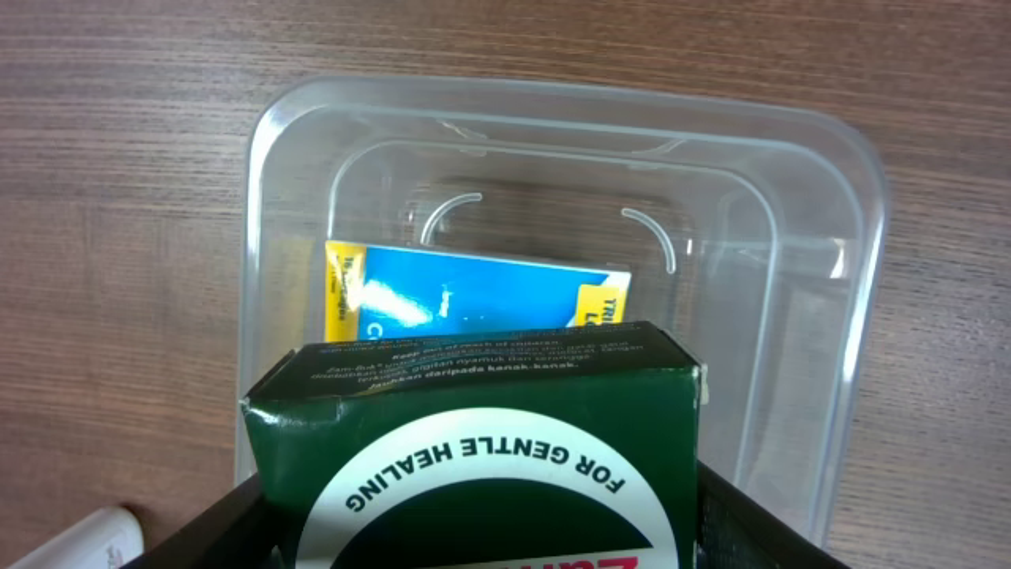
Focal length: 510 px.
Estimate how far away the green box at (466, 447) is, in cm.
7.1
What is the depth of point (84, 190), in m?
0.225
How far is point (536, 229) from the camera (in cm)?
20.5
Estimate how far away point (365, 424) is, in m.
0.070
